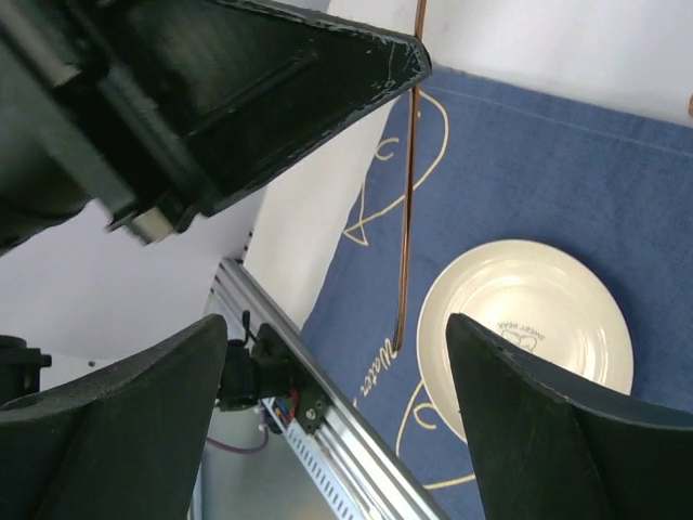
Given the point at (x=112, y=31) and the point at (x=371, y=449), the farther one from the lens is the point at (x=371, y=449).
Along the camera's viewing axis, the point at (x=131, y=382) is 8 cm out.
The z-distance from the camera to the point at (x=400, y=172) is 52 cm.
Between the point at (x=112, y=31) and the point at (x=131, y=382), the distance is 9 cm.
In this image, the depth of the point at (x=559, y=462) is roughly 7 cm.
